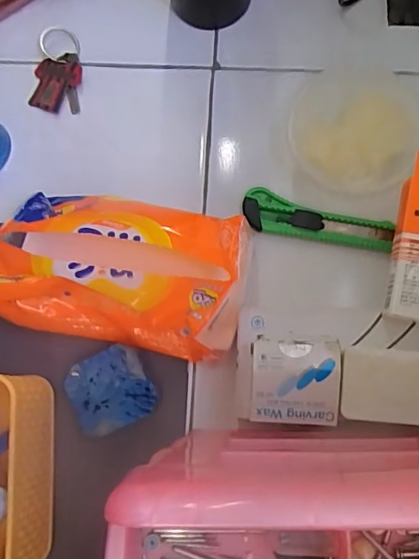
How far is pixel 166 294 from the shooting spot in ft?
1.057

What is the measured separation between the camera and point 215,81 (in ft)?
1.414

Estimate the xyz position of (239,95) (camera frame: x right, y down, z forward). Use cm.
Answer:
(3.0, -17.2, 45.5)

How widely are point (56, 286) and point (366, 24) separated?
341 mm

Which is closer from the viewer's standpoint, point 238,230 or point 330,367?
point 330,367

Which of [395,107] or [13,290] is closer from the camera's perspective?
[13,290]

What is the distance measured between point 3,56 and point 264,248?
11.11 inches

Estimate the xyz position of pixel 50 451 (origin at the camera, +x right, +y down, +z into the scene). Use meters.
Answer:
(-0.111, 0.121, 0.357)

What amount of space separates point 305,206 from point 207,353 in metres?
0.142

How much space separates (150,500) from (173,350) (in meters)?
0.204

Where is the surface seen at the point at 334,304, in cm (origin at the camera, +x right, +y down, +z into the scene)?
(9.3, 1.8, 34.9)

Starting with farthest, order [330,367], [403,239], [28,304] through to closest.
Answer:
[28,304] → [403,239] → [330,367]

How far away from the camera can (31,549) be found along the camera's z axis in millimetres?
319

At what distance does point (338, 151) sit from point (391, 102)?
0.209ft

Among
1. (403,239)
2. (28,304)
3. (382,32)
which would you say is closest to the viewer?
(403,239)

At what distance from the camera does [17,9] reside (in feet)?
1.463

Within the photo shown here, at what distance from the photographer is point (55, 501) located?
354 mm

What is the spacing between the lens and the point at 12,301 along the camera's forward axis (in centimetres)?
35.0

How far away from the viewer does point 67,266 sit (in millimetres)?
313

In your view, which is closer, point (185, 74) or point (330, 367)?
point (330, 367)

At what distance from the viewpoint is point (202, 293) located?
32.6 centimetres

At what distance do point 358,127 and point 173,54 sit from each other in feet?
0.567

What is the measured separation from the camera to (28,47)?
17.32 inches
